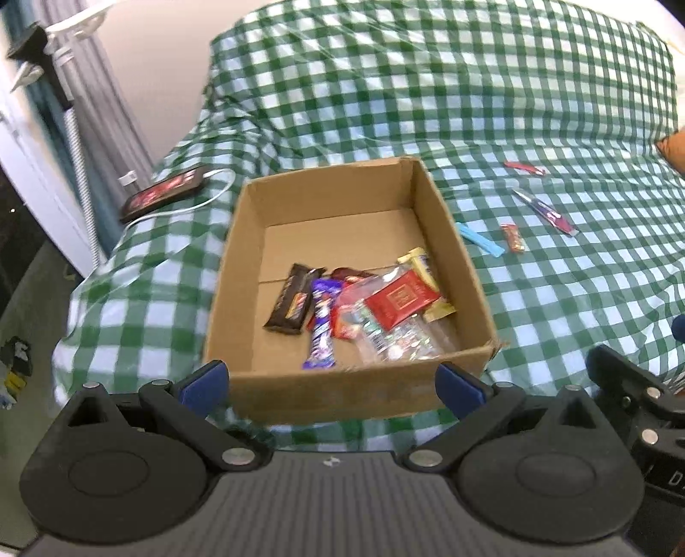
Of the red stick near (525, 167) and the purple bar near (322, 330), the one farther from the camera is the red stick.
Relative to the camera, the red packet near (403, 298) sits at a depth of 38.1cm.
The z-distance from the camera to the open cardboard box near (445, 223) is 37.2cm.
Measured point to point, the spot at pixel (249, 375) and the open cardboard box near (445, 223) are 28.4cm apart.
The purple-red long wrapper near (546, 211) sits 49.8cm from the camera.
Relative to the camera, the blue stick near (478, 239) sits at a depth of 49.5cm.
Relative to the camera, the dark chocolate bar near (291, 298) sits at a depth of 42.5cm.
